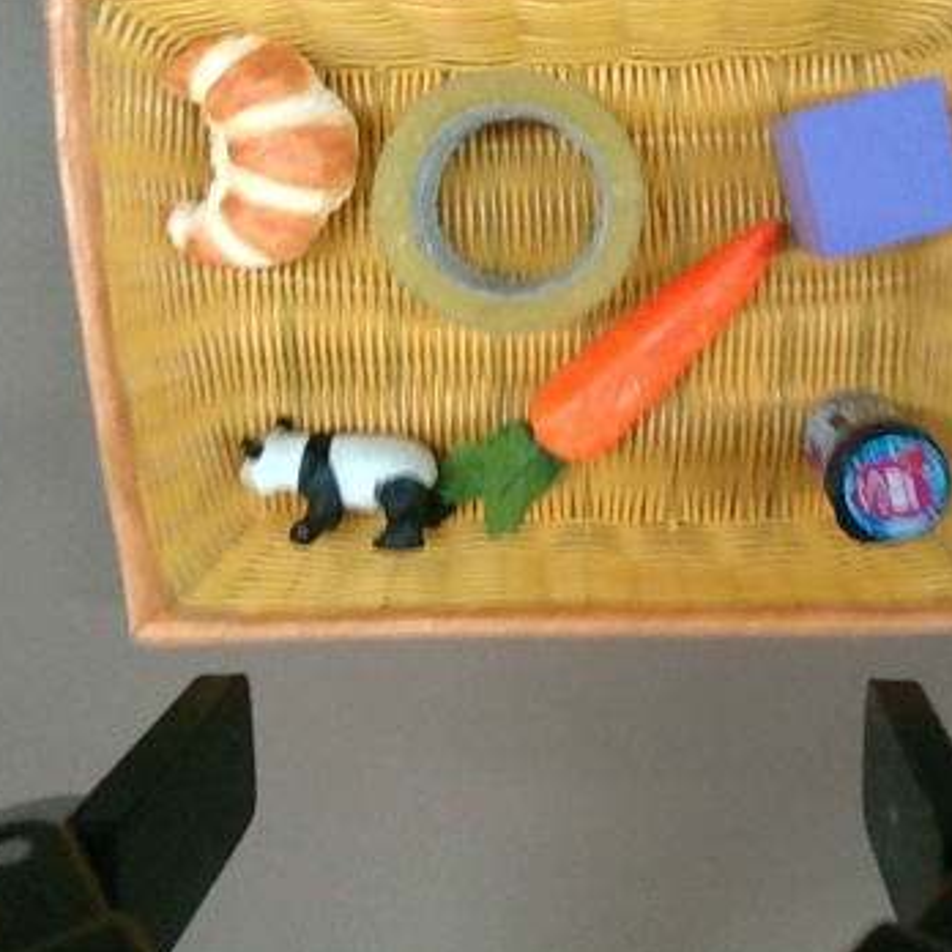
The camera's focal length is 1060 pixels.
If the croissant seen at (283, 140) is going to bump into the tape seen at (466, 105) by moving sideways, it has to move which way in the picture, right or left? right
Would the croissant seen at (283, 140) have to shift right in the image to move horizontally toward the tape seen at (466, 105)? yes
